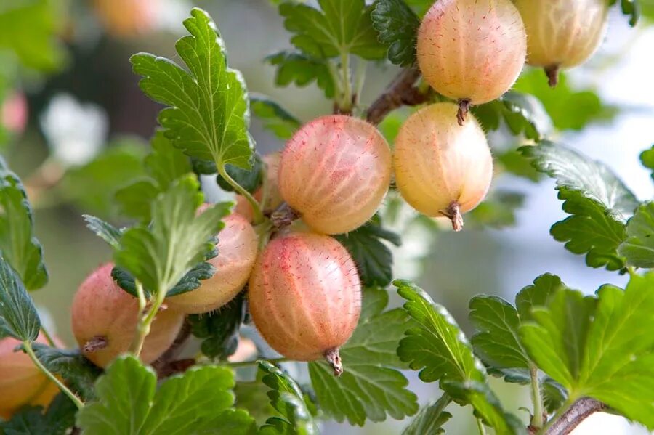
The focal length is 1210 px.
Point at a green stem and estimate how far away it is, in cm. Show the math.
Pixel: (51, 376)
Edges: (22, 342), (81, 408)
Size in the image = sqrt((81 - 22)**2 + (408 - 342)**2) = 89 px
Real size ~ 1.5 cm
Depth = focal length * real size / size in the image = 1210 * 1.5 / 89 = 20.4 cm
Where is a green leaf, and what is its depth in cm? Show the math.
Pixel: (200, 95)
Edges: (184, 21), (229, 163)
Size in the image = sqrt((229 - 184)**2 + (163 - 21)**2) = 149 px
Real size ~ 2.5 cm
Depth = focal length * real size / size in the image = 1210 * 2.5 / 149 = 20.3 cm
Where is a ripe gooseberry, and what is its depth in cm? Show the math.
Pixel: (306, 296)
Edges: (294, 234), (336, 375)
Size in the image = sqrt((336 - 294)**2 + (375 - 234)**2) = 147 px
Real size ~ 2.5 cm
Depth = focal length * real size / size in the image = 1210 * 2.5 / 147 = 20.6 cm
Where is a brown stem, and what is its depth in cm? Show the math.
Pixel: (397, 96)
Edges: (368, 120), (419, 77)
Size in the image = sqrt((419 - 368)**2 + (120 - 77)**2) = 67 px
Real size ~ 1.3 cm
Depth = focal length * real size / size in the image = 1210 * 1.3 / 67 = 23.5 cm
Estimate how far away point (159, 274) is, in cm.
18.3
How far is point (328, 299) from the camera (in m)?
0.202
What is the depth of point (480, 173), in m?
0.209
